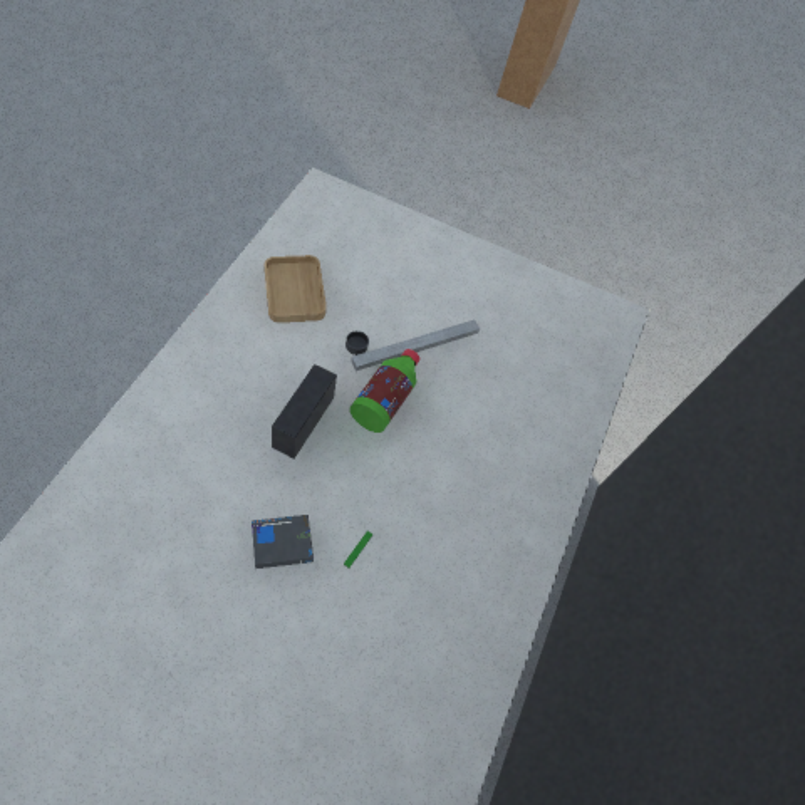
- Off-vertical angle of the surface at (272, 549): 90°
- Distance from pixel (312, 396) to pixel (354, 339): 19 cm
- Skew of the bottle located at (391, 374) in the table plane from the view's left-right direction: 61°
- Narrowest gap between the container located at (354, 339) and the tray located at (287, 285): 6 cm
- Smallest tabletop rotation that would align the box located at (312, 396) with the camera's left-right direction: 65°
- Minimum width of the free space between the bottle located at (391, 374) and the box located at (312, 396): 4 cm
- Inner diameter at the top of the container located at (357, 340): 4 cm
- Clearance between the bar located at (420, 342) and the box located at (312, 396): 7 cm
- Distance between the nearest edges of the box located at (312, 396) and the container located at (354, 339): 9 cm
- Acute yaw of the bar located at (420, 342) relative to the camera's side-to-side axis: 26°
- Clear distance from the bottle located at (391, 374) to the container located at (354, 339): 5 cm
